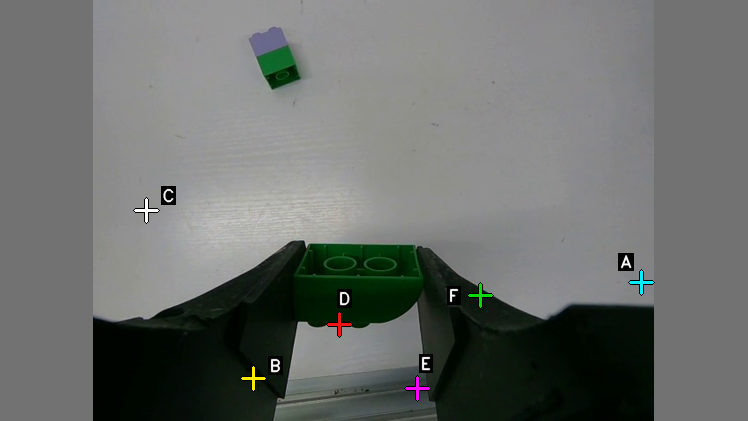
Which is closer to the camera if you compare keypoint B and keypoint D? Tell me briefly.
Keypoint B is nearer.
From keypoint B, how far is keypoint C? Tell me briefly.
About 0.306 m, straight-line.
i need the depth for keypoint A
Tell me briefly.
Roughly 0.357 m from the viewpoint.
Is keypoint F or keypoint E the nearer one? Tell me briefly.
Keypoint F is nearer.
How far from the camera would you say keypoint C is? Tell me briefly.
The camera is 0.329 m from keypoint C.
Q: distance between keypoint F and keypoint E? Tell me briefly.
Somewhere around 0.292 m.
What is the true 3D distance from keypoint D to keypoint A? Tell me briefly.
0.316 m or so.
